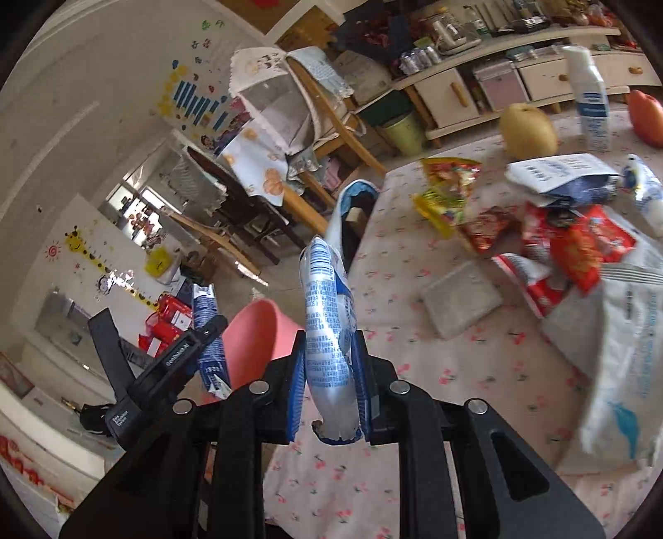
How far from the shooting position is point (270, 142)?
114.2 centimetres

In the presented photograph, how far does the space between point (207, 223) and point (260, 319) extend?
1.574 metres

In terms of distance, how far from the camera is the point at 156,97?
1.659m

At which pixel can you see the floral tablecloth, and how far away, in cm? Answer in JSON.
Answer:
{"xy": [414, 332], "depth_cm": 23.8}

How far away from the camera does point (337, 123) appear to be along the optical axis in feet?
3.609

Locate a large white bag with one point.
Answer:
(629, 332)

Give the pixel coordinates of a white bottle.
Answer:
[590,95]

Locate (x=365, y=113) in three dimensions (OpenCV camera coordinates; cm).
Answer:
(18.8, -93.6, 126.5)

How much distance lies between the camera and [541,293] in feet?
0.480

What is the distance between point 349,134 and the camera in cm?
114.4

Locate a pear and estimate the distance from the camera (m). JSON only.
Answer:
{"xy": [528, 129], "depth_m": 0.192}

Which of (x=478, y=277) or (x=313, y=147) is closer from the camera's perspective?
(x=478, y=277)

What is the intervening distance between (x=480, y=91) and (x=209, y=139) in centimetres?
236.2

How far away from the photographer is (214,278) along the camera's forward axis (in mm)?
2939

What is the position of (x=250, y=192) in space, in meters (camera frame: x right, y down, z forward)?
(-0.402, -0.398, 1.152)

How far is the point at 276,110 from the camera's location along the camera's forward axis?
1.103 m

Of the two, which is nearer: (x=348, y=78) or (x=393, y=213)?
(x=393, y=213)

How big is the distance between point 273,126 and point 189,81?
1.469 m

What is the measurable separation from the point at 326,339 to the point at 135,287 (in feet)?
11.014

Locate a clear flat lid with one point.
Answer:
(463, 298)

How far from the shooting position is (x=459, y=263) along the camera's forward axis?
0.246m

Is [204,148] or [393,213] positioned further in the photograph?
[204,148]
